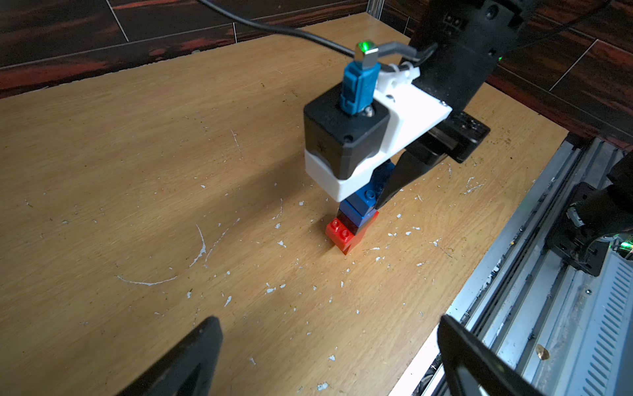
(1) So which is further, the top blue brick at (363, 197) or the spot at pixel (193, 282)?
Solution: spot at pixel (193, 282)
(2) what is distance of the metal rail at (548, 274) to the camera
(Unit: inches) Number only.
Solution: 12.9
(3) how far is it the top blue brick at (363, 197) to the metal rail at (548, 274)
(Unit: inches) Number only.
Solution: 13.2
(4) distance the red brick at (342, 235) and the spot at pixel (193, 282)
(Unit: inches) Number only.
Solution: 7.3
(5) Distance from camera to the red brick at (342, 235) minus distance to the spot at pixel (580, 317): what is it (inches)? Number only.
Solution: -1.5
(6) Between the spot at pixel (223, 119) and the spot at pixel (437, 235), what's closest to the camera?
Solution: spot at pixel (437, 235)
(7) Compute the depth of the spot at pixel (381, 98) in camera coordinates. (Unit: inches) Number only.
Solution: 4.1
